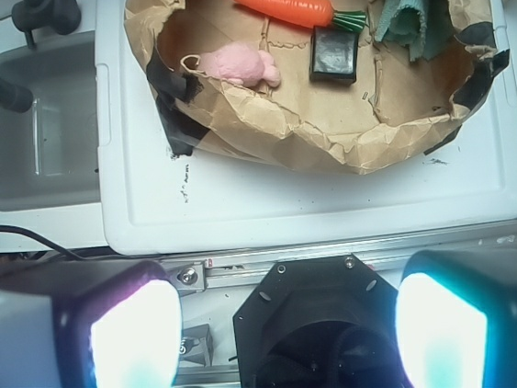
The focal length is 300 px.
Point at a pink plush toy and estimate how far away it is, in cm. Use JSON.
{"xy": [240, 63], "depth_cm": 24.5}
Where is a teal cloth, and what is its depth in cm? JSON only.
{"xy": [415, 20], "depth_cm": 25.2}
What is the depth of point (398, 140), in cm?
18.1
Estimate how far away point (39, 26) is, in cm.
29.0
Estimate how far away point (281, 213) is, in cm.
28.1
